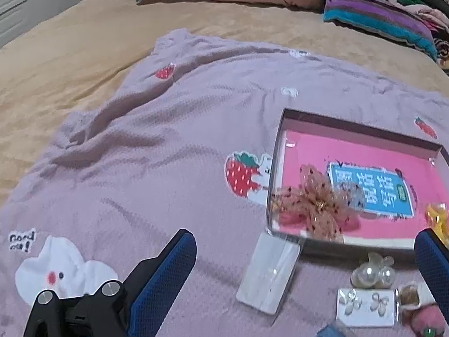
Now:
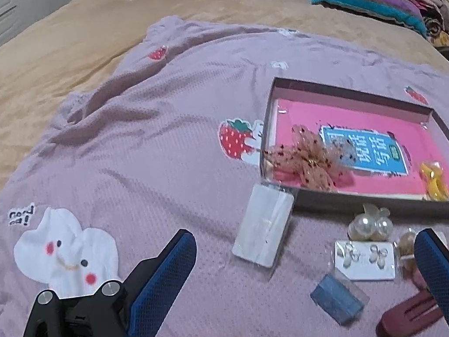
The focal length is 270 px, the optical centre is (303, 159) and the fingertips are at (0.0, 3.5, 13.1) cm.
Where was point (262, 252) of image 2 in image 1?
[265, 300]
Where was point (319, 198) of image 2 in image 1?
[325, 247]
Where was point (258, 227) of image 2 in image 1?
[263, 276]
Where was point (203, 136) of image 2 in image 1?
[209, 170]
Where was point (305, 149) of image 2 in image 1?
[313, 192]
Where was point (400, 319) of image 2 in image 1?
out of view
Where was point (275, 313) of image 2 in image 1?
out of view
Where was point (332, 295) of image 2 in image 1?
out of view
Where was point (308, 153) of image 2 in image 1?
[315, 196]
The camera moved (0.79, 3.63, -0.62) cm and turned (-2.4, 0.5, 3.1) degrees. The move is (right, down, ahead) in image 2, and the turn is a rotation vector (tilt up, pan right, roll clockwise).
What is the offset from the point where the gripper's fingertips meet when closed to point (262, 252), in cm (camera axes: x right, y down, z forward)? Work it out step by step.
Match in image 1: (265, 300)
Lens distortion: too large to triangulate
Estimated depth ≈ 23.1 cm
Right of the camera ≈ -3.7 cm
Down from the camera ≈ 8.4 cm
From the fingertips = (right, down, depth) − fingertips = (-3.7, 8.4, 23.1) − (0.0, 3.5, 13.1) = (-3.7, 4.9, 10.0) cm
Between the fingers? no
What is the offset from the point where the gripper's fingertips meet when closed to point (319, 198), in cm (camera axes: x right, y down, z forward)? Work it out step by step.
Match in image 1: (325, 247)
Lens distortion: too large to triangulate
Estimated depth ≈ 27.1 cm
Right of the camera = (x − centre x) × depth / focal length = (319 − 303) × 27.1 / 270 = 1.6 cm
Down from the camera = (y − centre y) × depth / focal length = (198 − 159) × 27.1 / 270 = 3.9 cm
From the fingertips = (right, down, depth) − fingertips = (1.6, 3.9, 27.1) − (0.0, 3.5, 13.1) = (1.6, 0.4, 14.0) cm
Between the fingers? no
